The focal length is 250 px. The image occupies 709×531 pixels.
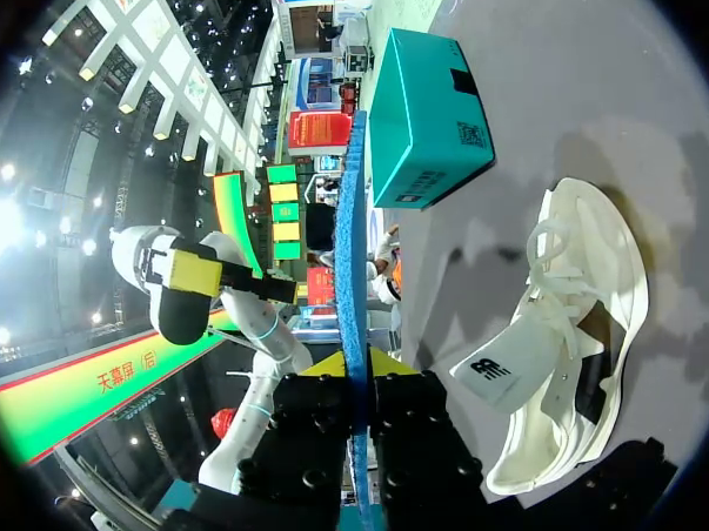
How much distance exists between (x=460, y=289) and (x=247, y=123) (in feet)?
29.531

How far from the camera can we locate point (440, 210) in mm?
547

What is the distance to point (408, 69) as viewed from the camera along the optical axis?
0.991 feet

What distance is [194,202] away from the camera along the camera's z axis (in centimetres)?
587.7

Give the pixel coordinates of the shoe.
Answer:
(577, 330)

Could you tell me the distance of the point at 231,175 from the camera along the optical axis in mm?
6465

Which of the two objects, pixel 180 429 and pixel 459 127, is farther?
pixel 180 429

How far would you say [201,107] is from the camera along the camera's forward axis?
4974mm

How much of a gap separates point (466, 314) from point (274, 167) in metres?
8.086

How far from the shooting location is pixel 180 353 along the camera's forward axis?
491.3cm

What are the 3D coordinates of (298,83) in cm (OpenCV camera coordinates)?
(-179.8, -565.1, 613.9)

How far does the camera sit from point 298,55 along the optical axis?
5292 millimetres

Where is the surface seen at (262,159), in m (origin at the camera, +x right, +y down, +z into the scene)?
(-3.191, -3.662, 7.671)

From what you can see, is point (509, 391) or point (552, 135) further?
point (552, 135)

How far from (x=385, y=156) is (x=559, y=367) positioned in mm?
678

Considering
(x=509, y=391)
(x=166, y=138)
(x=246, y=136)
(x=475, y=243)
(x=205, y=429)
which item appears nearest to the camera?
(x=509, y=391)

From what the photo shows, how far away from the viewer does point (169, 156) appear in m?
4.542

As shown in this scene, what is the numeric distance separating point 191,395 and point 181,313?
24.485ft
